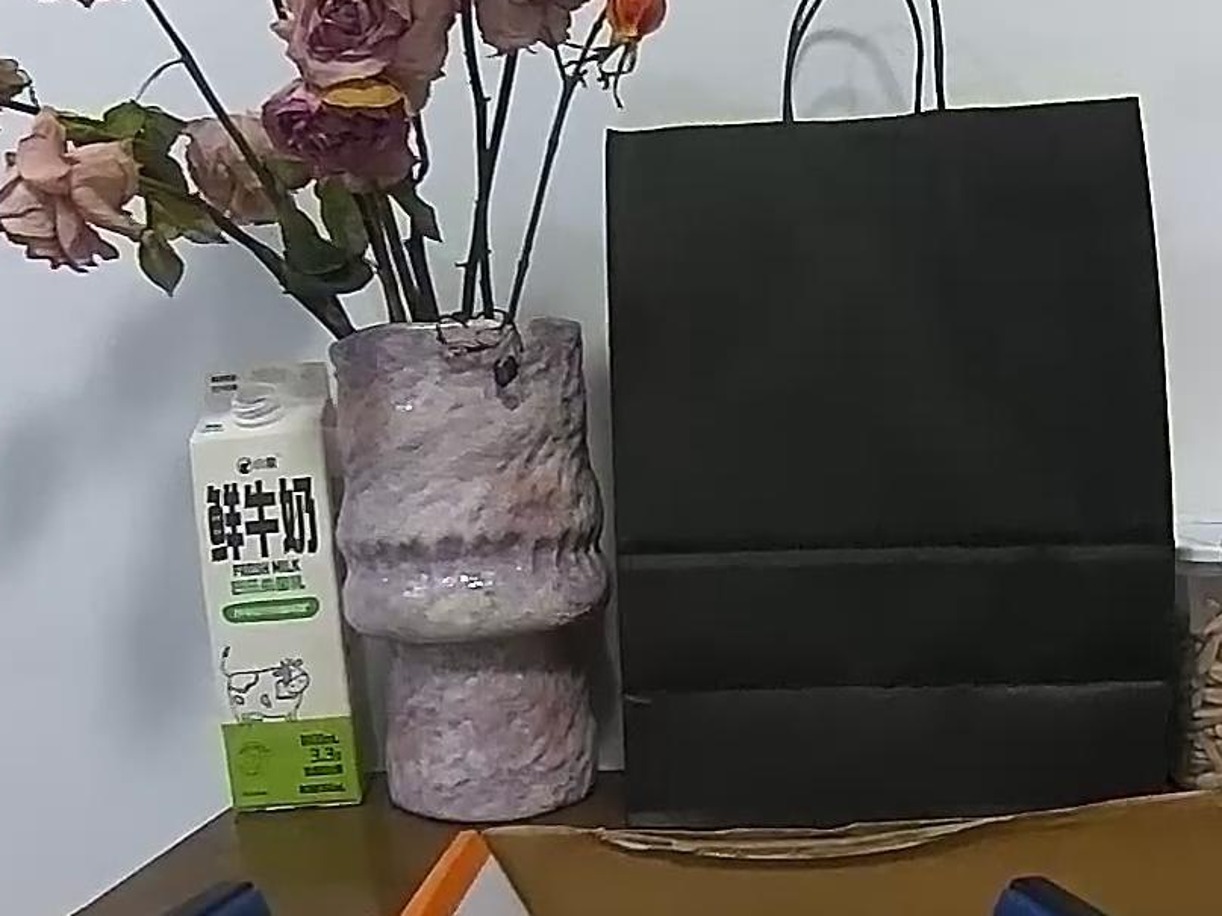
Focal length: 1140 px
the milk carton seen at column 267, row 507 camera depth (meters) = 0.569
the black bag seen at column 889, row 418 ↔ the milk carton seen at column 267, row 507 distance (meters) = 0.317
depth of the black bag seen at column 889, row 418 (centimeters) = 49.7
